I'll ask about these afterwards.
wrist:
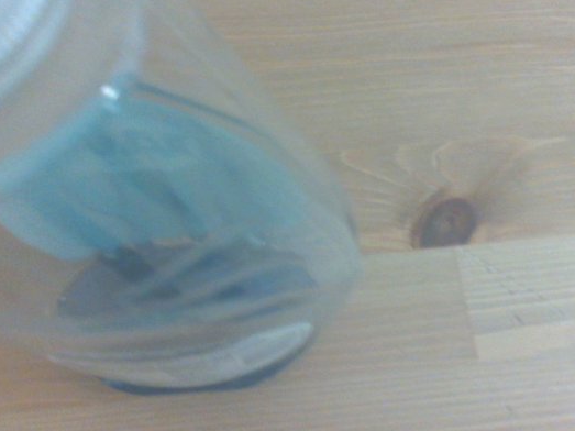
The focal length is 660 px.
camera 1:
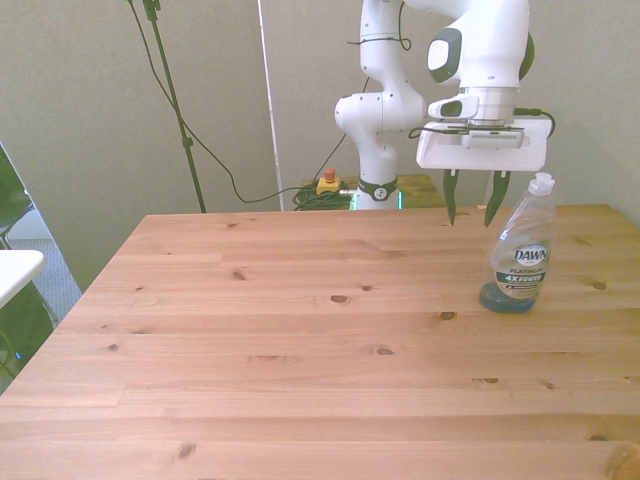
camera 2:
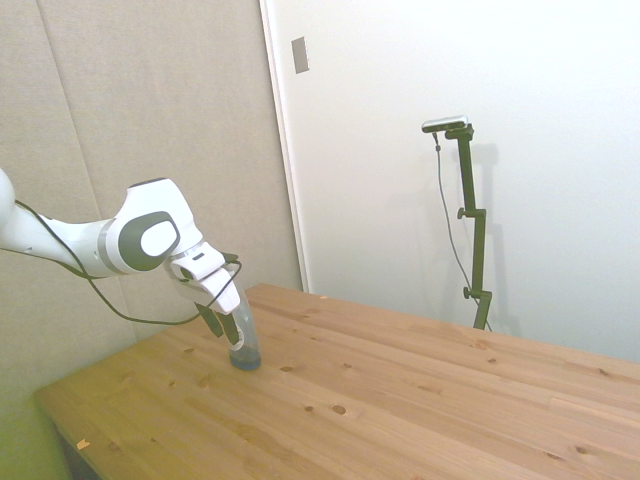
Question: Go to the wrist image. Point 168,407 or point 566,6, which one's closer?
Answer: point 168,407

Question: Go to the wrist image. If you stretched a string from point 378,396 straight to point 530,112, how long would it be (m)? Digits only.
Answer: 0.143

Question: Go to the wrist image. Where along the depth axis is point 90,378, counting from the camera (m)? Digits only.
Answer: 0.264

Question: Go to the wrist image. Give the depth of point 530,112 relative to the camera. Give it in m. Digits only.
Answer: 0.300

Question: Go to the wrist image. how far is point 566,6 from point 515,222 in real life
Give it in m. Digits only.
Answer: 0.113

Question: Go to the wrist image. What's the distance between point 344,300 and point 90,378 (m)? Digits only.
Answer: 0.105

